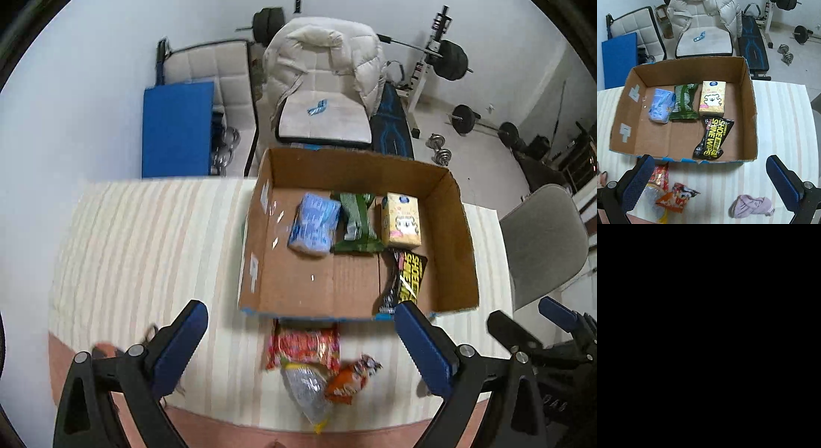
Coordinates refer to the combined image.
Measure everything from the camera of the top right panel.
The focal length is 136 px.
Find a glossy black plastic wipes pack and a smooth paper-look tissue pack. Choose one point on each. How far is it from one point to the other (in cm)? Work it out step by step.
Glossy black plastic wipes pack: pixel (714, 138), depth ≈ 30.6 cm
Smooth paper-look tissue pack: pixel (712, 98), depth ≈ 32.4 cm
Offset across the image ≈ 9.4 cm
Depth offset = 32.4 - 30.6 = 1.8 cm
Distance = √(offset across the image² + depth offset²) = √(9.4² + 1.8²) = 9.6 cm
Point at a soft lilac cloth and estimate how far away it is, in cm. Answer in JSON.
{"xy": [751, 206], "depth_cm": 26.5}
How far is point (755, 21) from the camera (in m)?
1.277
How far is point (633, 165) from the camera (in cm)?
33.0
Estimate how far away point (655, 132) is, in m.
0.355
